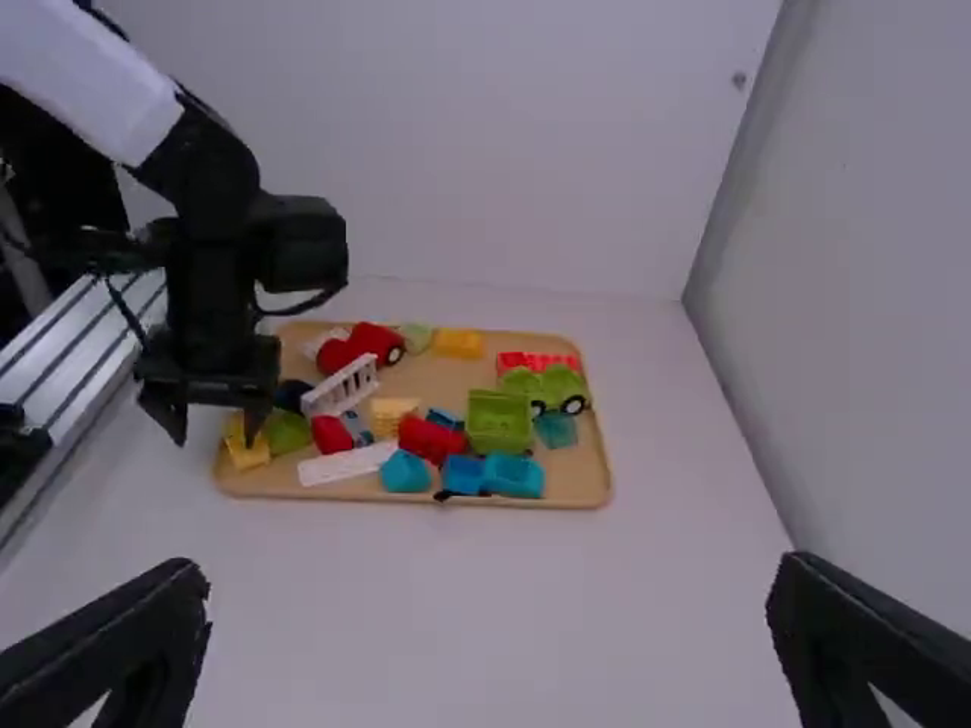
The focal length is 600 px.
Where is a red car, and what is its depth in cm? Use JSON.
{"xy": [375, 340], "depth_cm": 68.2}
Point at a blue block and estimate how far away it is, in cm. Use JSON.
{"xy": [405, 473], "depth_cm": 54.1}
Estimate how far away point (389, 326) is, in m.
0.734
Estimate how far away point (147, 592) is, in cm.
8.0
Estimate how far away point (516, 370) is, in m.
0.665
